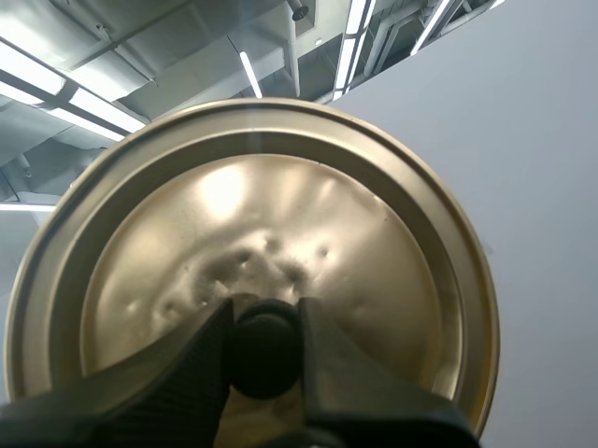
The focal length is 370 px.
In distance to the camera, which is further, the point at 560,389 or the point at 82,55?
the point at 82,55

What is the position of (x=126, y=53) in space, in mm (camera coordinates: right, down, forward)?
(-1159, -1100, 2331)

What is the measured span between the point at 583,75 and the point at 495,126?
0.366 feet

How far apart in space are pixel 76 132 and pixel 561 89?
9.728 feet

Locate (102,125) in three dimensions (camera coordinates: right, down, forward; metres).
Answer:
(-0.984, -0.474, 1.745)

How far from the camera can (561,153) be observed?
400mm

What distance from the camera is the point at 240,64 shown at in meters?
2.819

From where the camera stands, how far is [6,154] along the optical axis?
2467mm

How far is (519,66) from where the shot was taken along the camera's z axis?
1.329 feet

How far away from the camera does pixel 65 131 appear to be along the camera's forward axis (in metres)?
2.548

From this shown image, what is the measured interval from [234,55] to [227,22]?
32.3cm

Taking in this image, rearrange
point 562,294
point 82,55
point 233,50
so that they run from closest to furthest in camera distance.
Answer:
point 562,294 → point 82,55 → point 233,50

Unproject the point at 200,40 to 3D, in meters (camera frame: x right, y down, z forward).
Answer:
(-0.713, -1.241, 2.447)

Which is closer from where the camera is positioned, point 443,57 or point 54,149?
point 443,57

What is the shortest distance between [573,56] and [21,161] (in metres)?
3.363

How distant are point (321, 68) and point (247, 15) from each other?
107.6cm

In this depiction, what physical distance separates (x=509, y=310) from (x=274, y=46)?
2.810 meters

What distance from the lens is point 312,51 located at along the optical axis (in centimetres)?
328.5

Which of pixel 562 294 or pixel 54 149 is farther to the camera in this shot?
pixel 54 149

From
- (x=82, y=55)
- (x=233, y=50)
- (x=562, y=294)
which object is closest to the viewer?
(x=562, y=294)

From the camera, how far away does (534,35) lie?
405mm

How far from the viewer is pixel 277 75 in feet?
10.522

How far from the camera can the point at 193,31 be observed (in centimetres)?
234.7
